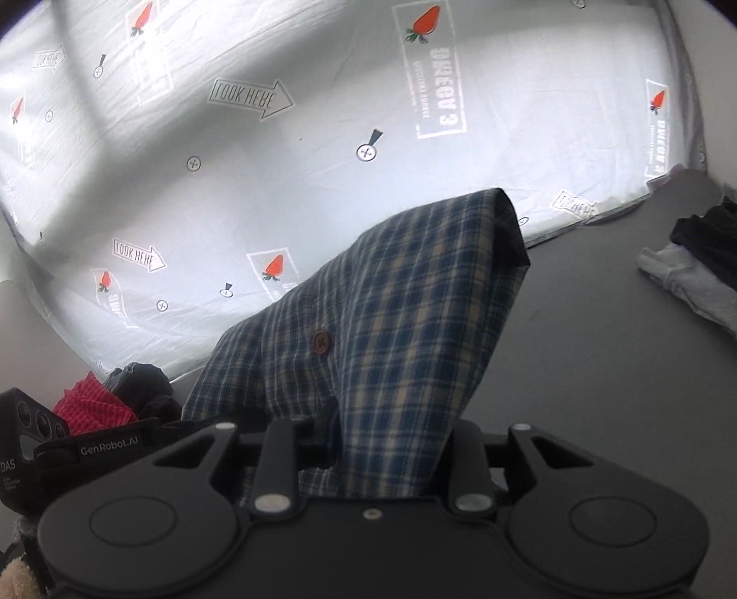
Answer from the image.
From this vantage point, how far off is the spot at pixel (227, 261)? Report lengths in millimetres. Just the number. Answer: 609
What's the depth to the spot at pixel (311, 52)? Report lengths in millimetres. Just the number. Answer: 398
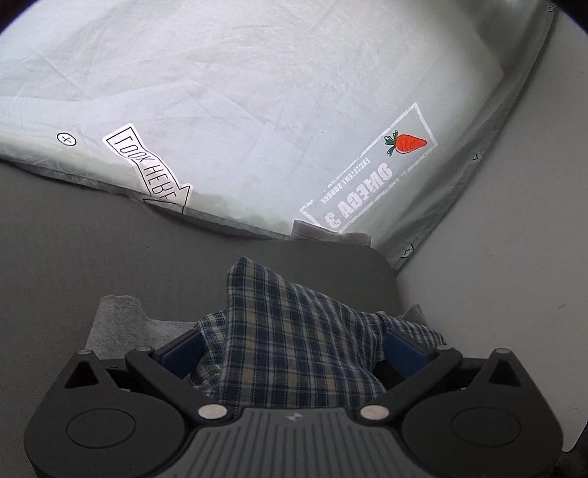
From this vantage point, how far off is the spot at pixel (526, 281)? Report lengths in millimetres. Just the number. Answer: 226
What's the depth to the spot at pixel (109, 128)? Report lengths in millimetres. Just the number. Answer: 244
